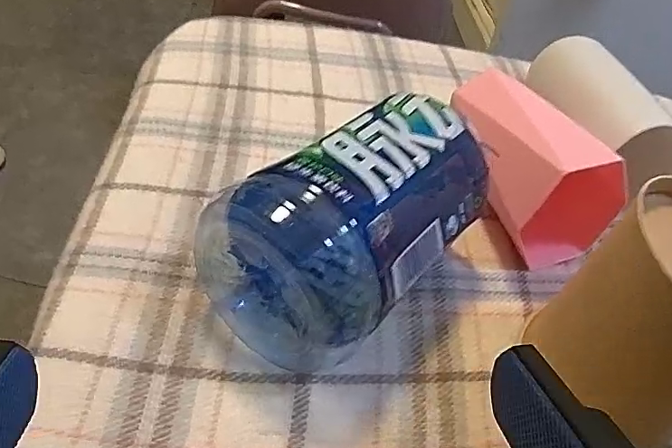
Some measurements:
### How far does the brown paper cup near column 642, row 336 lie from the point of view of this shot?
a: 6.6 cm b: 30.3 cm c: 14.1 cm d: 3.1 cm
c

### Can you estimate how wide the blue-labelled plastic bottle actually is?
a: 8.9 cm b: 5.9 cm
b

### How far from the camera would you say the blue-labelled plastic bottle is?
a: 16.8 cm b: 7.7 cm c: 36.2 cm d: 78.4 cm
a

